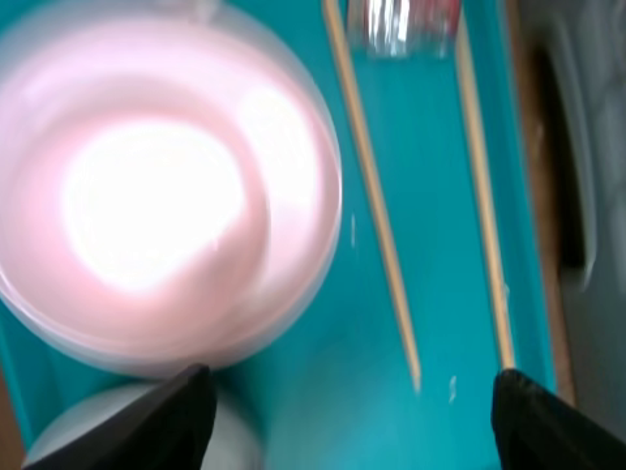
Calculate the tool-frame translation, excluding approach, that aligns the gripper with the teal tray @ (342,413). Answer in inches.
0.3 in to the left, 5.7 in down
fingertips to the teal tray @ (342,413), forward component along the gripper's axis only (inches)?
4.7 in
